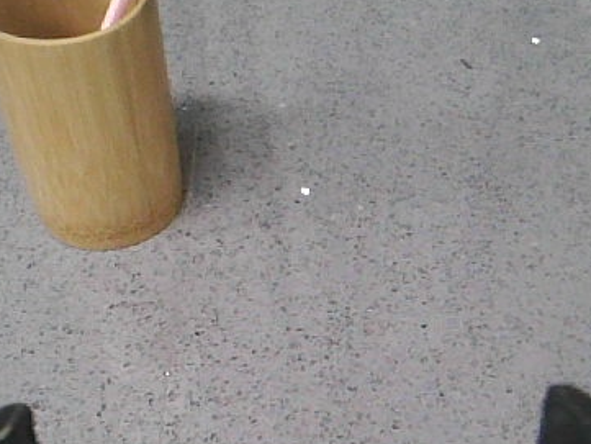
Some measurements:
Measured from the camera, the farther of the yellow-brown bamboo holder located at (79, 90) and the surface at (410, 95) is the surface at (410, 95).
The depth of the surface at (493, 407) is 13.9 inches.
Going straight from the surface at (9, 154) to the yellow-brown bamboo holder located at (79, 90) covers 5.7 inches.
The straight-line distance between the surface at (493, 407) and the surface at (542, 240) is 4.1 inches.
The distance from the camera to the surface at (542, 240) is 16.5 inches.
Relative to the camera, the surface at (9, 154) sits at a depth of 17.7 inches.
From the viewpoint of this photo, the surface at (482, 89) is 19.6 inches away.
